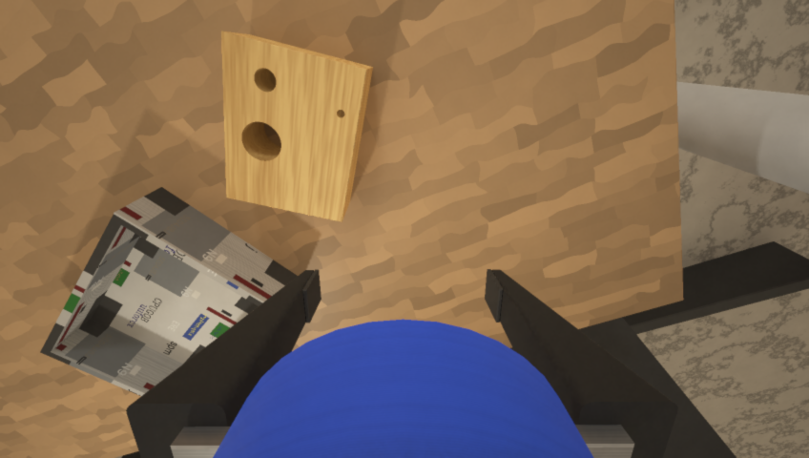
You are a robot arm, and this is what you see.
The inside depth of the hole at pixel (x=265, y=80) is 3 centimeters.
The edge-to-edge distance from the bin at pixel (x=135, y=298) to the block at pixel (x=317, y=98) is 6 centimeters.
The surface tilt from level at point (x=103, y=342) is 90°.
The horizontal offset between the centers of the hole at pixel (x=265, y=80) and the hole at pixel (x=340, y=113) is 5 centimeters.
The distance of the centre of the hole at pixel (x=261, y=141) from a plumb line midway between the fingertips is 11 centimeters.
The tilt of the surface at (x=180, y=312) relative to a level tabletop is 0°.
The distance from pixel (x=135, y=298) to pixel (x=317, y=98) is 30 centimeters.
